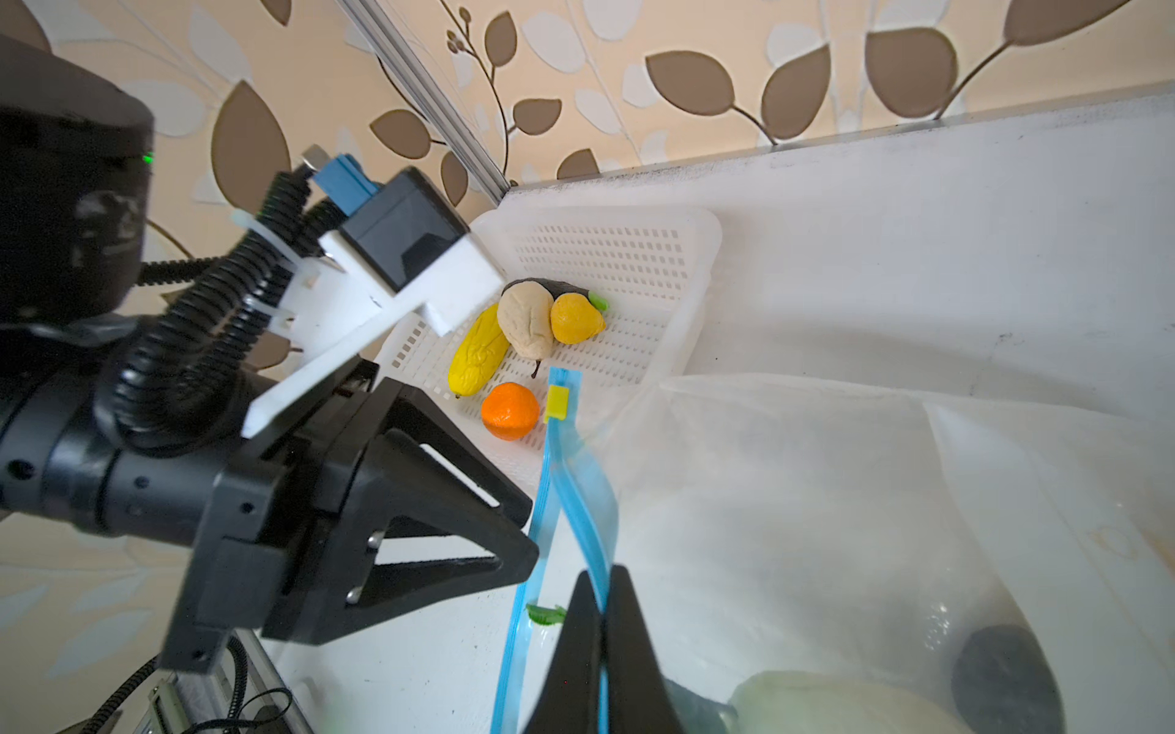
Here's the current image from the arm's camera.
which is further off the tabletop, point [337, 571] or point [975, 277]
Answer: point [337, 571]
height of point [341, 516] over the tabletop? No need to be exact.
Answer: ~25 centimeters
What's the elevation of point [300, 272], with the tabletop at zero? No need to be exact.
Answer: ~29 centimeters
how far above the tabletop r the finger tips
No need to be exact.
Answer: ~24 centimeters
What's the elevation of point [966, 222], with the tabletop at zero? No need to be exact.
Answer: ~0 centimeters
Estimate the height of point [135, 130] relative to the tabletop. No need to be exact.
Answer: ~34 centimeters
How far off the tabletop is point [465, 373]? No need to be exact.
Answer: ~4 centimeters
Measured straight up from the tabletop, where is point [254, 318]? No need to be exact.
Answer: ~29 centimeters
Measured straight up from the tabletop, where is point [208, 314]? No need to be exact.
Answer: ~31 centimeters
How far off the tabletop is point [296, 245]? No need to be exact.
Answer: ~30 centimeters
